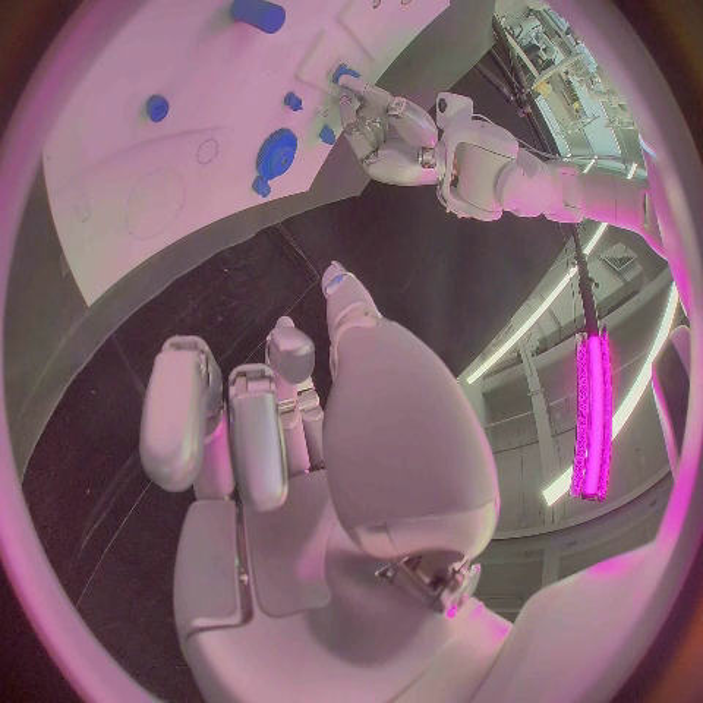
From the look of it, the spot at <296, 163> is 258 mm from the camera.
Seen from the camera, of the spot at <210, 306> and the spot at <289, 161> the further one is the spot at <210, 306>.
The depth of the spot at <473, 230> is 866 mm.
Along the camera's viewing axis, the spot at <201, 252> is 229 mm out.
In this image, the depth of the spot at <195, 246> is roughly 210 mm.
